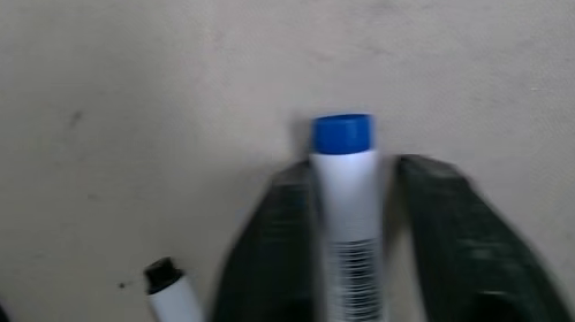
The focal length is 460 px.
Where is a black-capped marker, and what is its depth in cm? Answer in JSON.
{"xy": [173, 305], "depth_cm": 10.6}
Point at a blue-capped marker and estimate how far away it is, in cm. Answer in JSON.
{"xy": [343, 224], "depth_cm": 9.6}
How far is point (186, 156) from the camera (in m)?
0.11
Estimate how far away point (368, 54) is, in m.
0.10
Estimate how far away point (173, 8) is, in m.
0.10
